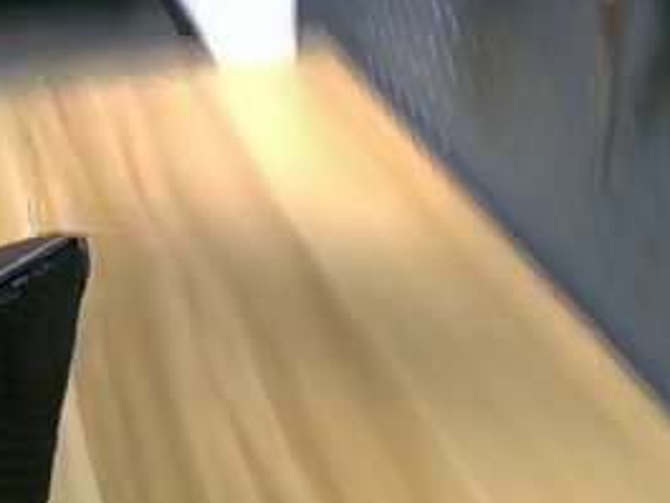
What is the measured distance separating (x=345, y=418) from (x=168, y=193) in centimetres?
20.2

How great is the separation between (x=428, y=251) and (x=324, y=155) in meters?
0.116

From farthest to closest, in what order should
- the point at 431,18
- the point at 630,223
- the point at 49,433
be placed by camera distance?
the point at 431,18
the point at 630,223
the point at 49,433

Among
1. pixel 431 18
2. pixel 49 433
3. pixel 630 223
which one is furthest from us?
pixel 431 18

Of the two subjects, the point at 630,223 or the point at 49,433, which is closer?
the point at 49,433

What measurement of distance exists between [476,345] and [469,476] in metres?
0.083

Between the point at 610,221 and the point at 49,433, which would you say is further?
the point at 610,221

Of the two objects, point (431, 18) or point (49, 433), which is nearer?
point (49, 433)

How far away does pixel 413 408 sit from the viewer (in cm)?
43.7

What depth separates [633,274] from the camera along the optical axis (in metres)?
0.455

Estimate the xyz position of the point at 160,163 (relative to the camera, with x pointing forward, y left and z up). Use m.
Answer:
(0.601, 0.105, 0.054)

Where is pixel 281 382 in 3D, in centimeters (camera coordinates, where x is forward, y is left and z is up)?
(44.8, 2.3, -5.8)

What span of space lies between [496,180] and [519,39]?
3.55 inches

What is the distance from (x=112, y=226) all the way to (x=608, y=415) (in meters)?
0.276

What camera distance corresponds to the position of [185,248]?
52.7 cm

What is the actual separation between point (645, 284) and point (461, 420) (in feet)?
0.343

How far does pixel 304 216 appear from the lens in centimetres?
55.7

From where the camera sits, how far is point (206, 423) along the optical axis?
0.427 metres

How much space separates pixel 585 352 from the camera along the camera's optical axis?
0.472m

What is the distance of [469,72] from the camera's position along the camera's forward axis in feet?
1.820

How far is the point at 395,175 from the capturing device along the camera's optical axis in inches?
23.68

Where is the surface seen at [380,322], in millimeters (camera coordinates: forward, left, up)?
(486, -22, -33)

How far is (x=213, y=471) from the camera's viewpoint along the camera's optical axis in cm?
40.6
